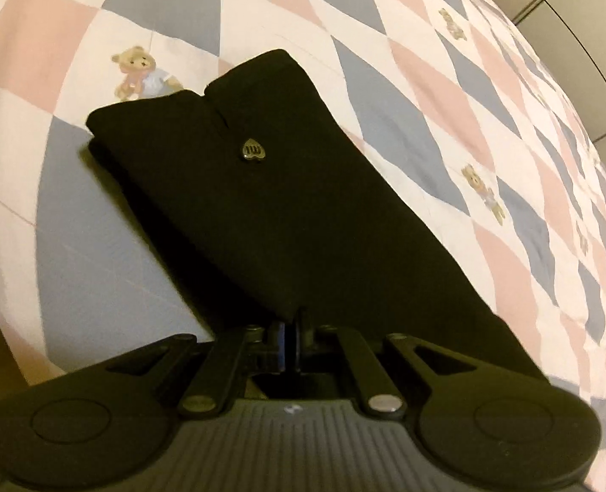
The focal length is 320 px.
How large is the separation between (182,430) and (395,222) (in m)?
0.171

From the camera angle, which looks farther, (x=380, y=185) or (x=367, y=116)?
(x=367, y=116)

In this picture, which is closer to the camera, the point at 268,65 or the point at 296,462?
the point at 296,462

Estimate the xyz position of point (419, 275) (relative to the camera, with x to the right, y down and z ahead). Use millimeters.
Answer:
(73, 19, 189)

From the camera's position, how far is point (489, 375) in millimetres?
65

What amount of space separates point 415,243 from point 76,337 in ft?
0.672

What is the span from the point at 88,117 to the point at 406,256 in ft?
0.691

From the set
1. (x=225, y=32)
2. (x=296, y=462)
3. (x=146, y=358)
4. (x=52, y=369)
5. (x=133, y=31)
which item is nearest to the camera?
(x=296, y=462)

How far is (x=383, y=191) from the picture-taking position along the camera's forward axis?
197mm

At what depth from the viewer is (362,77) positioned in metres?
0.282

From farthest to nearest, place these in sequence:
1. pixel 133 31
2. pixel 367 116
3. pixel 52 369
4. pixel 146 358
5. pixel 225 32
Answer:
pixel 367 116 > pixel 225 32 > pixel 133 31 > pixel 52 369 > pixel 146 358

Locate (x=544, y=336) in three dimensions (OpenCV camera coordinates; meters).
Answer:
(0.313, 0.119, 0.309)

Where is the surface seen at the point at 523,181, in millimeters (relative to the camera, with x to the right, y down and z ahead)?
(320, -90, 371)

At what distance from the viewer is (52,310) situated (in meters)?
0.124

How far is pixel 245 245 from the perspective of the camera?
0.156 meters

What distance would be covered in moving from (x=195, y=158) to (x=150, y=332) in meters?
0.095

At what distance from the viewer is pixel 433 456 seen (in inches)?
1.74

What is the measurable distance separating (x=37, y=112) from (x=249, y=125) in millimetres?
143

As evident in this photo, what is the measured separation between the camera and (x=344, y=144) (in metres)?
0.199

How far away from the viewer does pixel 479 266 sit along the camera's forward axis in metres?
0.268

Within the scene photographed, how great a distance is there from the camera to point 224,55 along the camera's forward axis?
0.696 ft

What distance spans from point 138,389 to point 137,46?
0.236m

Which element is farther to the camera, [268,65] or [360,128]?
[360,128]
